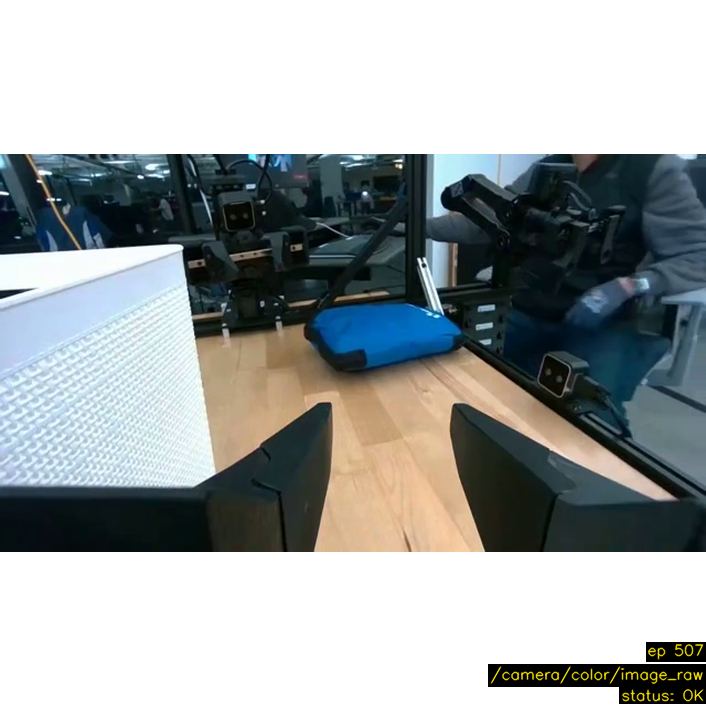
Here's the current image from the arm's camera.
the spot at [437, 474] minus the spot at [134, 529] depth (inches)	11.4
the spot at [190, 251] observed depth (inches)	20.5
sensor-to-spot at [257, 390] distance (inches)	18.9
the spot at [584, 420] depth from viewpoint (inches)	15.0
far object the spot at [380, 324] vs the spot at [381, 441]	spot at [380, 324]
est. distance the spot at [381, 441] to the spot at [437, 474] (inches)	2.7
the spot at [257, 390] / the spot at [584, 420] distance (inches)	15.4
